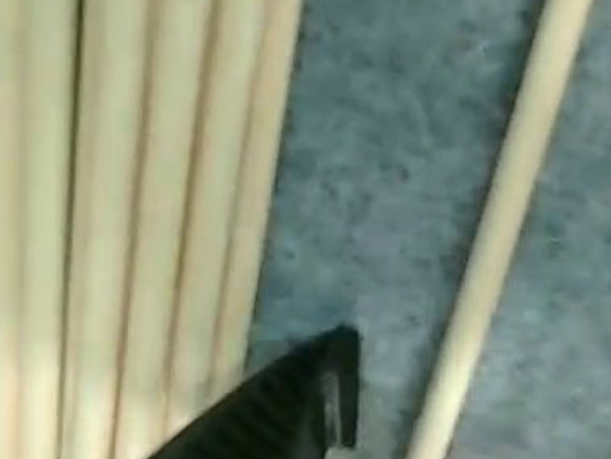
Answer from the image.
1. Give the 3D distance separating the surface at (532, 326) and the surface at (96, 15).
[A] 12 cm [B] 8 cm [C] 17 cm
B
2. What's the depth to the surface at (252, 187)?
[A] 11 cm [B] 6 cm
A
3. How far away does the surface at (405, 278) sit from the point where this was shot?
[A] 19 cm [B] 12 cm
B
